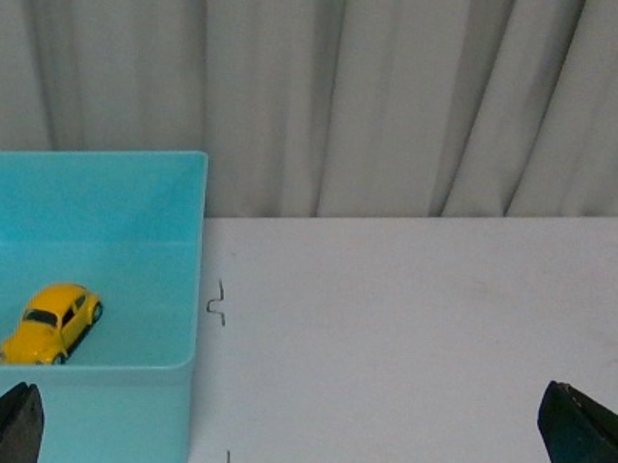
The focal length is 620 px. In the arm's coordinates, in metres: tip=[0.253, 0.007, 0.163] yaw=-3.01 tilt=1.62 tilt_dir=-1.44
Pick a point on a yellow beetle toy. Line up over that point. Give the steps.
Yellow beetle toy: pixel (52, 320)
Spot straight below the gripper: below the picture
Gap right in the picture ≈ -0.133 m
Gap up in the picture ≈ 0.306 m
Picture right, in the arm's axes = (cos(yaw), sin(yaw)) = (cos(-3.01), sin(-3.01)) = (-0.991, -0.131)
Picture up, in the arm's axes = (-sin(yaw), cos(yaw)) = (0.131, -0.991)
Move = gap right · picture right + gap up · picture up = -0.133 · (-0.991, -0.131) + 0.306 · (0.131, -0.991) = (0.172, -0.286) m
Target = tip + move = (0.253, 0.007) + (0.172, -0.286) = (0.425, -0.279) m
Distance to move = √(0.172² + (-0.286)²) = 0.334 m
Lined up to begin with (within 0.02 m)? 0.334 ≥ 0.02, so no
